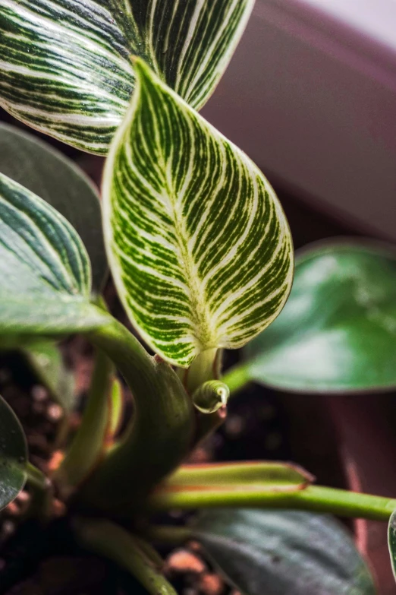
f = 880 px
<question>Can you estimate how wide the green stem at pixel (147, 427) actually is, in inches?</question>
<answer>0.7 inches.</answer>
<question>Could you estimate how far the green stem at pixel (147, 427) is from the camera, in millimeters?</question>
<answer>251 millimeters.</answer>
